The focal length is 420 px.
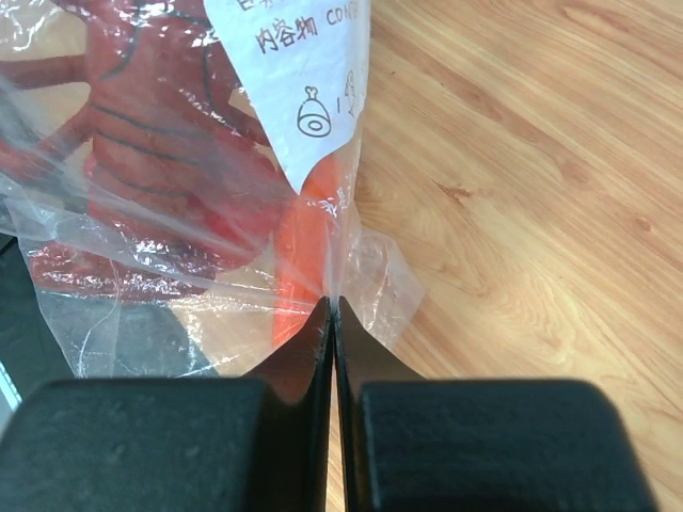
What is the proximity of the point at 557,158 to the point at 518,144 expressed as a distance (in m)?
0.03

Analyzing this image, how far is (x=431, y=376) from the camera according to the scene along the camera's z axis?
0.25 metres

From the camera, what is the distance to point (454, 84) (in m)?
0.30

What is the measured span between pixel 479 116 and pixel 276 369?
26.1cm

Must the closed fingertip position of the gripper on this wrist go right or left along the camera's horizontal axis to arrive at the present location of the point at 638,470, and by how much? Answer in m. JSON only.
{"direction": "right", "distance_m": 0.023}

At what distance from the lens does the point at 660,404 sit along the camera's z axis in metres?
0.22

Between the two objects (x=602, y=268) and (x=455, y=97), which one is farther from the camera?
(x=455, y=97)

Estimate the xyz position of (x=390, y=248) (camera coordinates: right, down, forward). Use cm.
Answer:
(3.6, -0.4, 27.8)

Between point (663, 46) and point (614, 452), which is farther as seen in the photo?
point (663, 46)

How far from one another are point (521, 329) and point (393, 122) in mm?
166

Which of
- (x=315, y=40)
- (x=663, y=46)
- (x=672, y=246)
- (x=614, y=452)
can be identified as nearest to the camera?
(x=614, y=452)

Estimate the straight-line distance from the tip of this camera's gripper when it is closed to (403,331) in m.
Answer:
0.13

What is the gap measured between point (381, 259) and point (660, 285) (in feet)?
0.54

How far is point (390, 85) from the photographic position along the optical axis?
12.17 inches

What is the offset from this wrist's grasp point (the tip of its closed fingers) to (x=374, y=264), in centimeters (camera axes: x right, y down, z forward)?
(2.6, -1.4, 12.7)

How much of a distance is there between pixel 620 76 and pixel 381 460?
1.089 ft

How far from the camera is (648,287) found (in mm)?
237

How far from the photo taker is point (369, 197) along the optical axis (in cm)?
29.0

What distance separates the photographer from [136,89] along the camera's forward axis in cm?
12.6

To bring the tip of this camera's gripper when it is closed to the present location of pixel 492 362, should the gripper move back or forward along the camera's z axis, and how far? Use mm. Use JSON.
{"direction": "forward", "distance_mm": 98}

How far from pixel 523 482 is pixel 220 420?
0.02 meters

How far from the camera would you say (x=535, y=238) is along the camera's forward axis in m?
0.26

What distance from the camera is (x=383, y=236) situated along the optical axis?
0.28 m

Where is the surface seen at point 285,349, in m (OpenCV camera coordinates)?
(-0.012, 0.022, 0.096)

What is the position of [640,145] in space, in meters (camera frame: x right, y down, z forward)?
(0.192, -0.068, 0.257)

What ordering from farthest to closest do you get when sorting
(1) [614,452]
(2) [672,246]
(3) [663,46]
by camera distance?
(3) [663,46] → (2) [672,246] → (1) [614,452]
